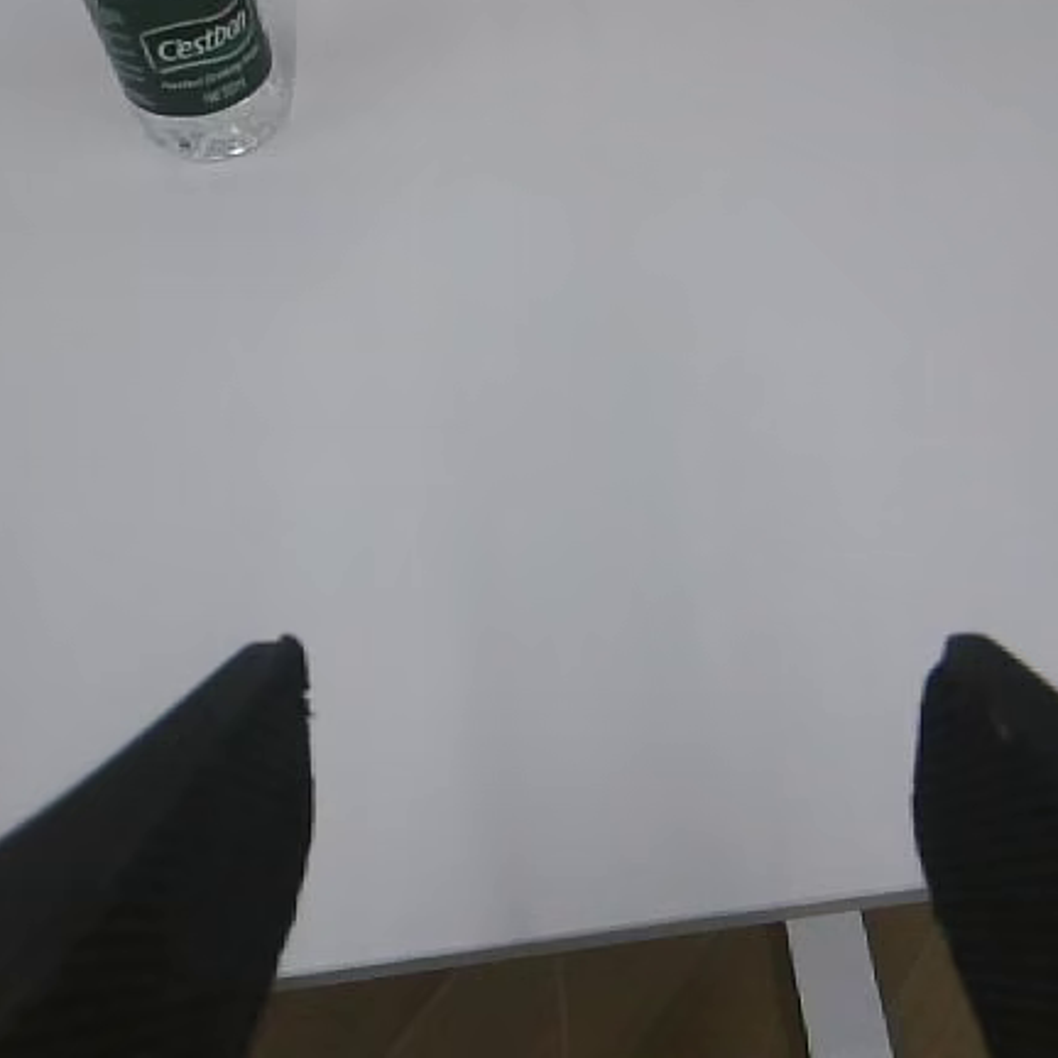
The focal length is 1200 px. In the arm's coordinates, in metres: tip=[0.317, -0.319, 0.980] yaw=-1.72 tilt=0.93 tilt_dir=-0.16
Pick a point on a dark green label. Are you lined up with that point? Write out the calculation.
Dark green label: pixel (187, 47)
Spot straight below the gripper: (578, 933)
Error right in the picture ≈ -0.138 m
Error up in the picture ≈ 0.293 m
Picture right, in the arm's axes = (cos(yaw), sin(yaw)) = (cos(-1.72), sin(-1.72)) = (-0.149, -0.989)
Picture up, in the arm's axes = (-sin(yaw), cos(yaw)) = (0.989, -0.149)
Move = error right * picture right + error up * picture up = -0.138 * (-0.149, -0.989) + 0.293 * (0.989, -0.149) = (0.310, 0.093) m
New position = tip + move = (0.317, -0.319) + (0.310, 0.093) = (0.627, -0.226) m
Length of the move = sqrt(0.310^2 + 0.093^2) = 0.324 m
Lined up (within 0.02 m)? 0.324 >= 0.02, so no
